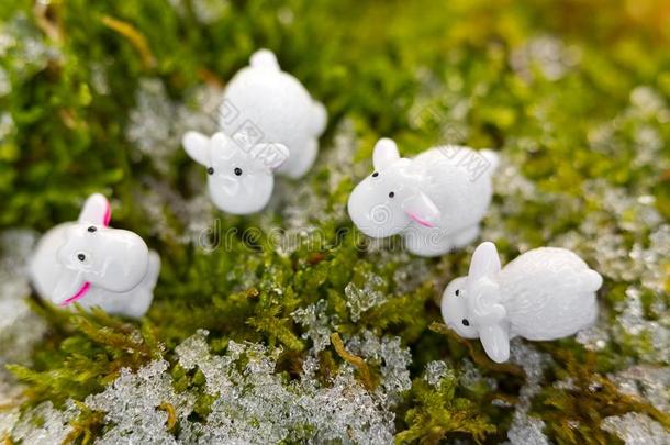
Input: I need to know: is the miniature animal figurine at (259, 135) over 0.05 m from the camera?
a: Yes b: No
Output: a
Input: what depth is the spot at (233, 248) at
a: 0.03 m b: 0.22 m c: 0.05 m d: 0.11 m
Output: d
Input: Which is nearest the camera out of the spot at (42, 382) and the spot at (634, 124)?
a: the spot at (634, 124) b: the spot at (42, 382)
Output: b
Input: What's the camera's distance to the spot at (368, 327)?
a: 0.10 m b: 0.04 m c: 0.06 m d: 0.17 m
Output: a
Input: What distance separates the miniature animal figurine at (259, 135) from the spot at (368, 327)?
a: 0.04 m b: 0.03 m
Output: b
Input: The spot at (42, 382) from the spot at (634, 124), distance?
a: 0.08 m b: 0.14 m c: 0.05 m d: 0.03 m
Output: a
